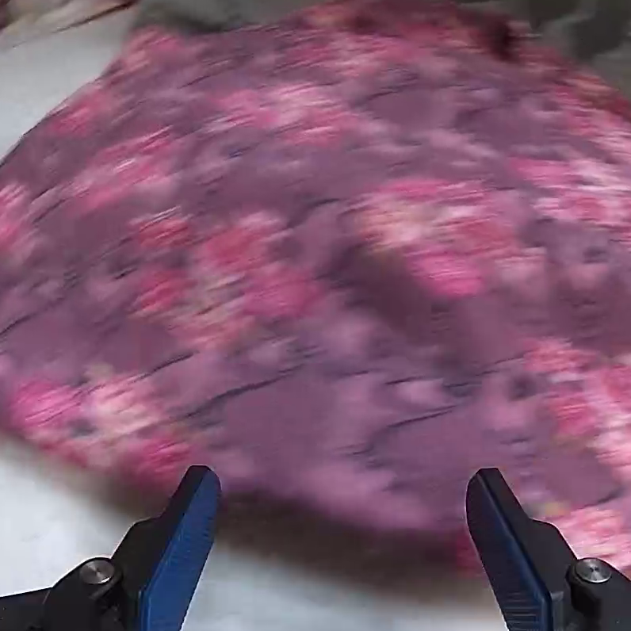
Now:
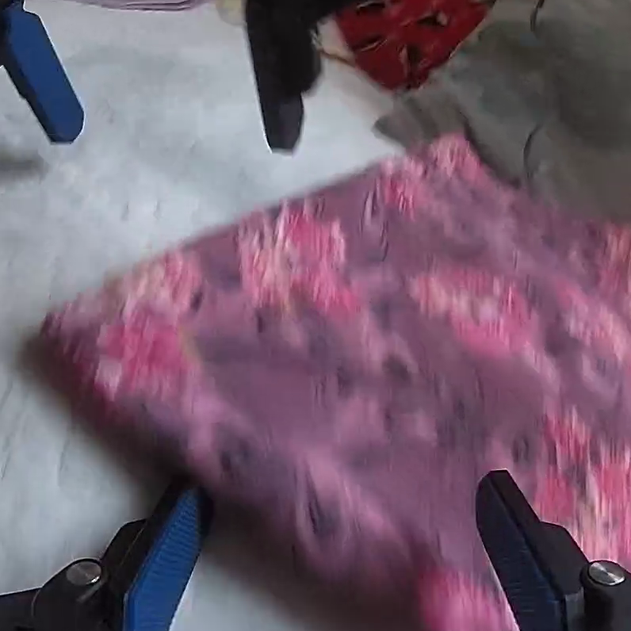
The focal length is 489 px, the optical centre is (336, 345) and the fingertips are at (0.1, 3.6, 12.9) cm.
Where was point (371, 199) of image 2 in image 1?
[44, 145]
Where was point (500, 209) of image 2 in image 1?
[187, 64]
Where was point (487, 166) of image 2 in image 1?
[190, 30]
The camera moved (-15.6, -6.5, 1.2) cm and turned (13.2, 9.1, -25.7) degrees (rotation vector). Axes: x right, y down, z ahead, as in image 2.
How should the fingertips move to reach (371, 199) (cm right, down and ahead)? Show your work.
In image 1: (44, 145)
Lens distortion: too large to triangulate
Depth ≈ 20.7 cm
Right of the camera ≈ 1.5 cm
Down from the camera ≈ -6.4 cm
Offset = (right, down, depth) - fingertips = (1.5, -6.4, 20.7) - (0.1, 3.6, 12.9) = (1.4, -10.0, 7.8) cm
Would the fingertips close on that exact spot? no
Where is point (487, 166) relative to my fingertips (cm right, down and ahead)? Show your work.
In image 1: (190, 30)
Lens distortion: significant, but it mostly cancels in the depth
Corrected for the turn = (190, 30) rotated by (-13.2, -9.1, 25.7) degrees = (245, 116)
Parallax in x = 245 - 487 = -242 px
Pixels from centre = 245 - 336 = -91 px
Depth = (focal length * move right - pixels from centre * move ahead) / parallax = (489 * (-15.6) - (-91) * 1.2) / (-242) = (-7628.4 - (-109.2)) / (-242) = -7519.2 / (-242) = 31.1 cm
Right of the camera ≈ 10.5 cm
Down from the camera ≈ -12.4 cm
Offset = (right, down, depth) - fingertips = (10.5, -12.4, 31.1) - (0.1, 3.6, 12.9) = (10.4, -16.0, 18.2) cm
Would the fingertips close on that exact spot? no
